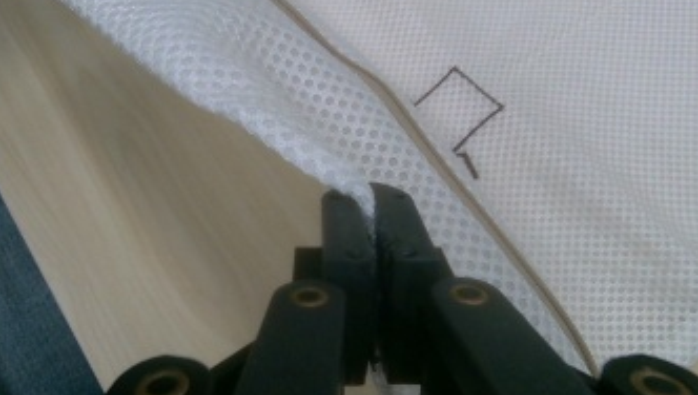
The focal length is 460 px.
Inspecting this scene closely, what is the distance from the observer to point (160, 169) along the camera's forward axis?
0.225 metres

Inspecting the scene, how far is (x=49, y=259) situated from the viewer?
0.696 ft

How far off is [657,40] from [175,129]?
0.254 meters

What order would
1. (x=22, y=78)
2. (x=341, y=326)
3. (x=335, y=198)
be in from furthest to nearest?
(x=22, y=78)
(x=335, y=198)
(x=341, y=326)

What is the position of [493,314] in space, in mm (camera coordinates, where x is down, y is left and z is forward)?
(17, -20, 67)

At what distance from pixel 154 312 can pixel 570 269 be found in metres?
0.188

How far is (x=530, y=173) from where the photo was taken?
8.79 inches

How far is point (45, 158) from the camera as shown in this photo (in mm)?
227

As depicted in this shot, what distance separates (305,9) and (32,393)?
10.85 inches

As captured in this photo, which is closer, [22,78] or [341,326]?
[341,326]

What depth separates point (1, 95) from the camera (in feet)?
0.778

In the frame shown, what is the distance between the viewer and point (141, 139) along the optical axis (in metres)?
0.229

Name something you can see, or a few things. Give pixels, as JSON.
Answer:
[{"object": "beige zipper", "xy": [421, 137]}]

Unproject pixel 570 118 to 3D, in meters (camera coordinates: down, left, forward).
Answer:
(-0.039, -0.110, 0.232)

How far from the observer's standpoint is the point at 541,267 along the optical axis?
21.0 cm

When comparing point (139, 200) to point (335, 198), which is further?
point (139, 200)

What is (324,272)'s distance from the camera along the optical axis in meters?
0.079
